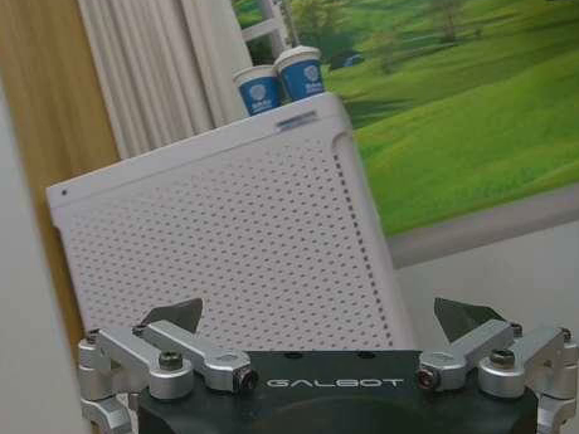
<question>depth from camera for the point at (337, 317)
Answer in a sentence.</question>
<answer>The distance between the lens and the point at (337, 317) is 80.9 cm.</answer>
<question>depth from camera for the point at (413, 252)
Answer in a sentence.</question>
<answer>The distance between the lens and the point at (413, 252) is 125.2 cm.</answer>
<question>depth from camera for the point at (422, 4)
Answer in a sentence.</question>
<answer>The distance between the lens and the point at (422, 4) is 121.7 cm.</answer>
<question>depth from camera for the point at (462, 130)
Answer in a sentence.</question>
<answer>The distance between the lens and the point at (462, 130) is 121.0 cm.</answer>
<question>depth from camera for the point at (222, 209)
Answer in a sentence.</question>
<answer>The distance between the lens and the point at (222, 209) is 84.2 cm.</answer>
